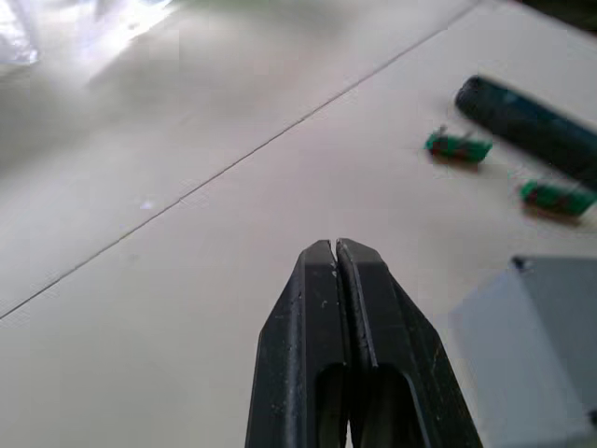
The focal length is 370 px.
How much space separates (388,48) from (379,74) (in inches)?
1.99

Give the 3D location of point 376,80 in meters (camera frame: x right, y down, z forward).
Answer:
(0.067, -0.125, 0.322)

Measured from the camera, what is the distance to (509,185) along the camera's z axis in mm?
265

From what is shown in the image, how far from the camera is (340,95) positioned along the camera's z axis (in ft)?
0.992

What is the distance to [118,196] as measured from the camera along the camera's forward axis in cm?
21.7

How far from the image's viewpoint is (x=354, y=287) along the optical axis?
0.071m

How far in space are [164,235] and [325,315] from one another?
0.161 m

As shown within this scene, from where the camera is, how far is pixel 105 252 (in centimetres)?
19.4

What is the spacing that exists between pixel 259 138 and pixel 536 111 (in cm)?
22.3

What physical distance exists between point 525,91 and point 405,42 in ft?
0.411

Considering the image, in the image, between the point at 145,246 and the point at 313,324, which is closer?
the point at 313,324

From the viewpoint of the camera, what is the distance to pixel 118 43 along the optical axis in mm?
306

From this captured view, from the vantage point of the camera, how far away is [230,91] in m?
0.290

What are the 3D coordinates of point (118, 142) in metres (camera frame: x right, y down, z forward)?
(-0.120, -0.054, 0.243)

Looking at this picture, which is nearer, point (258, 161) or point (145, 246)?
point (145, 246)

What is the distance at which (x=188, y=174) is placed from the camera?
0.234 metres

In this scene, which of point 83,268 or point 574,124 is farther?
point 574,124

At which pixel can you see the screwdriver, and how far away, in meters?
[526, 125], 0.292 meters
